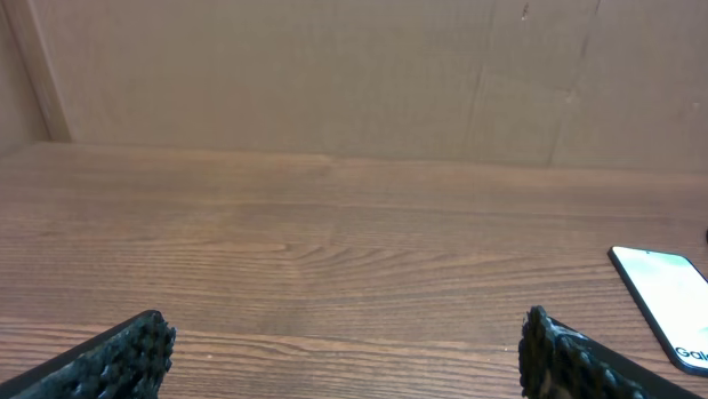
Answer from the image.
The estimated distance from the surface at [278, 230] to the surface at [342, 249] is 8.1 cm.
The surface at [278, 230] has a depth from the camera of 42.9 cm.
The depth of the surface at [572, 161] is 63.0 cm.
The range from the camera to the surface at [513, 358] is 29.1 cm.
Relative to the camera, the surface at [135, 128] sits at a depth of 62.9 cm.
Of the surface at [342, 249] and the surface at [593, 137], the camera is farther from the surface at [593, 137].
